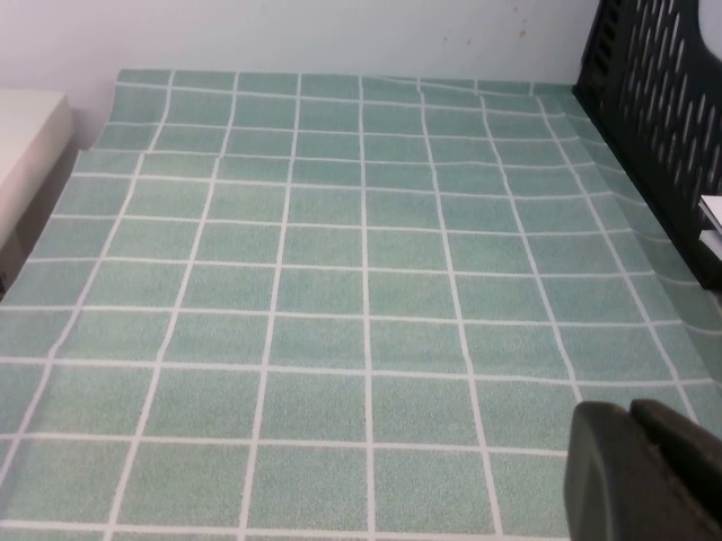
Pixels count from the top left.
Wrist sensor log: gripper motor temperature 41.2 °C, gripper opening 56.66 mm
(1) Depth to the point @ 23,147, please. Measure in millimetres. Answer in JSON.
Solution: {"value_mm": 496}
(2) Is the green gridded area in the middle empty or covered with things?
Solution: It's empty.
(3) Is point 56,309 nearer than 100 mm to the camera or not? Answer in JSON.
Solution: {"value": false}
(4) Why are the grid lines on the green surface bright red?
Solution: They aren't red; they're white.
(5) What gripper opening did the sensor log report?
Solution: 56.66 mm
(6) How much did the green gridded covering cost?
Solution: Can't tell from the photo.
